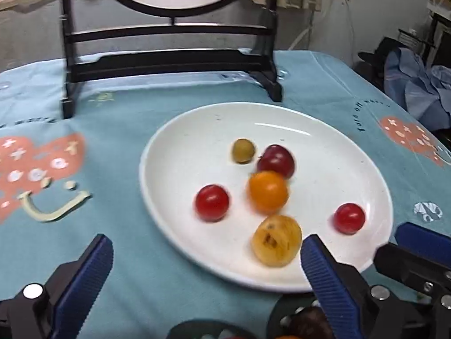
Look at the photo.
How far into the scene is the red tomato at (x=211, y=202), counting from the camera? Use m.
0.220 m
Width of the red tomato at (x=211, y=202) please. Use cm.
2.9 cm
